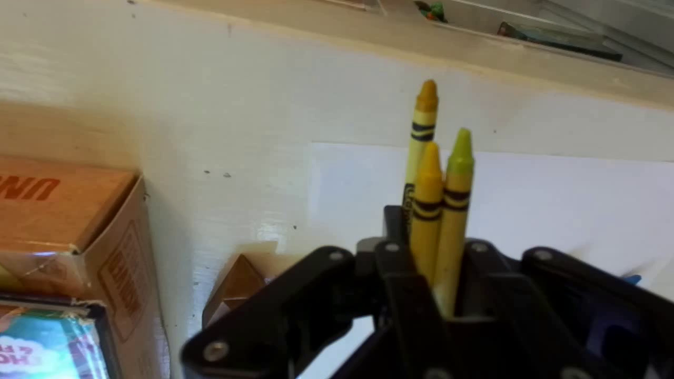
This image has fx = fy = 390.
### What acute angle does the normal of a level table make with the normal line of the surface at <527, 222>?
0°

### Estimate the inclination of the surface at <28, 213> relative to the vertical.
1°

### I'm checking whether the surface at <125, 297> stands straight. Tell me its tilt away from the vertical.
8°

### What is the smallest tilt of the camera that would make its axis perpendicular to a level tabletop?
37°

